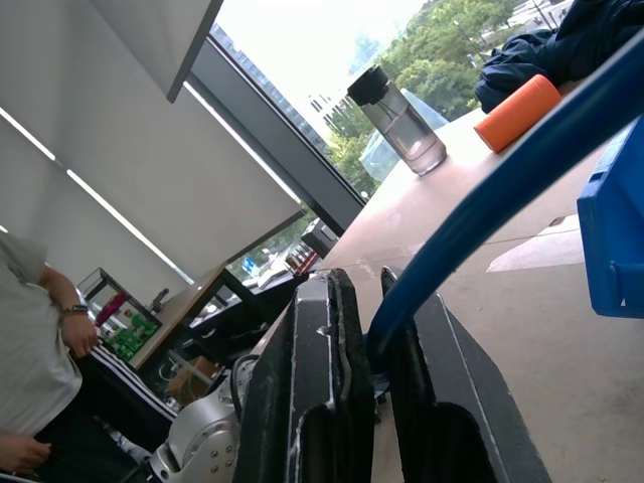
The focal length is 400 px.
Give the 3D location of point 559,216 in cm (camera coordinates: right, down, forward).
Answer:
(19.6, -2.0, 31.7)

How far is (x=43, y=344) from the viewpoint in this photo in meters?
1.02

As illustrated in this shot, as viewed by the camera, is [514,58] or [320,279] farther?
[514,58]

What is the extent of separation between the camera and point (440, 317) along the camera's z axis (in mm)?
73

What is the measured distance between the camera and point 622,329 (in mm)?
212

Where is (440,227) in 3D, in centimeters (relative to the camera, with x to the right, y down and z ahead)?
(1.8, -0.2, 5.9)

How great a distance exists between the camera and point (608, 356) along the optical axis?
20.8 cm

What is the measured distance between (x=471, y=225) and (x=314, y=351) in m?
0.03

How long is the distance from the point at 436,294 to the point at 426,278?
19 mm

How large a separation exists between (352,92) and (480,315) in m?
0.48

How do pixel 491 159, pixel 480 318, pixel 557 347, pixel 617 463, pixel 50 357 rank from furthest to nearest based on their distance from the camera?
pixel 50 357, pixel 491 159, pixel 480 318, pixel 557 347, pixel 617 463

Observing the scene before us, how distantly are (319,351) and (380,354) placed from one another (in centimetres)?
1.5

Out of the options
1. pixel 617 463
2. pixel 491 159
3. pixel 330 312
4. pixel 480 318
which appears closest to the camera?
pixel 330 312

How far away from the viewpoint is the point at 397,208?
2.032 ft

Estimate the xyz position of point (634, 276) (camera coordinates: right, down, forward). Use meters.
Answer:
(0.154, 0.017, 0.190)

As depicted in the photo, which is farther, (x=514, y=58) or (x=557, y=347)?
(x=514, y=58)

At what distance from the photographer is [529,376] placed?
23.5 cm

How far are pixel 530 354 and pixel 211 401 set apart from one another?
0.25 meters

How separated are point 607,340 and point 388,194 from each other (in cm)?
50.2

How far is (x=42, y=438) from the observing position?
3.212 ft

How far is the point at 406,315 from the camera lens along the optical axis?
68 mm

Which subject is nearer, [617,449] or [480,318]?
[617,449]

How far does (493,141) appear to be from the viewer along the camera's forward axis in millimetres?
500
